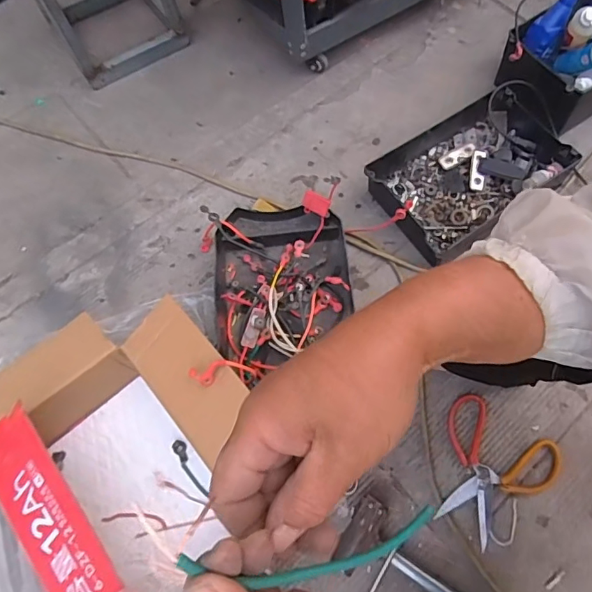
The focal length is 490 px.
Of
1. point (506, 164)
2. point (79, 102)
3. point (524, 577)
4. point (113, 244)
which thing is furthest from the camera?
point (79, 102)

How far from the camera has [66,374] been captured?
0.747m

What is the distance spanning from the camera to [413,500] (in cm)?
73.9

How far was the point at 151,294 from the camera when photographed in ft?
2.968

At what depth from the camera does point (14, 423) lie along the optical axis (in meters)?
0.672

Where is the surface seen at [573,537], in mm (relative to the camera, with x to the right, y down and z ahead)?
(402, 344, 695)

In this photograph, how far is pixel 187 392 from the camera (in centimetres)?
67.2

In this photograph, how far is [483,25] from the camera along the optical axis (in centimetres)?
100.5

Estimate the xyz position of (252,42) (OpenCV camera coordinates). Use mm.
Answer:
(-94, -588, 1097)

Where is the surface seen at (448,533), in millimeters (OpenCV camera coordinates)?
(223, 337, 716)

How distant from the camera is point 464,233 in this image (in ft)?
2.791

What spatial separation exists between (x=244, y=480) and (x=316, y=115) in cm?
88.6

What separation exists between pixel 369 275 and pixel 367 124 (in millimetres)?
333

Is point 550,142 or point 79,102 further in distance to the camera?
point 79,102

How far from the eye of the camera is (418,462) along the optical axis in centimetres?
75.5

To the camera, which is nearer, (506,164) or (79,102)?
(506,164)

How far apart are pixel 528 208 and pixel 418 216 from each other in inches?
25.30

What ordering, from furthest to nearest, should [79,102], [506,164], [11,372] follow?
1. [79,102]
2. [506,164]
3. [11,372]

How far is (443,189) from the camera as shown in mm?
881

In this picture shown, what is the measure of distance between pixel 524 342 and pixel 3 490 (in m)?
0.671

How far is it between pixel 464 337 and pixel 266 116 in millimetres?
873

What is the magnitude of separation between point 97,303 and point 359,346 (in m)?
0.777
